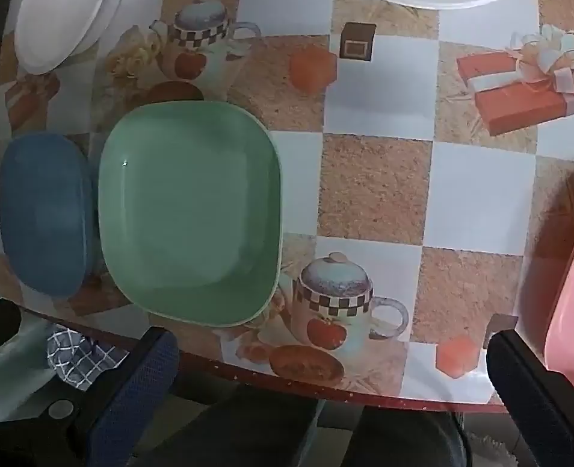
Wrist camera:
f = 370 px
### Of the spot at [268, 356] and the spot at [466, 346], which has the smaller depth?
the spot at [466, 346]

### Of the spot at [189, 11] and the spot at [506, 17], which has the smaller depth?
the spot at [506, 17]

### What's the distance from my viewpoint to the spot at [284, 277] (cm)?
26.4 centimetres

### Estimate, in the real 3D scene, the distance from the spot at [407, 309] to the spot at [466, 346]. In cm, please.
5.2 centimetres

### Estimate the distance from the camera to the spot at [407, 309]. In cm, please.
24.0 centimetres

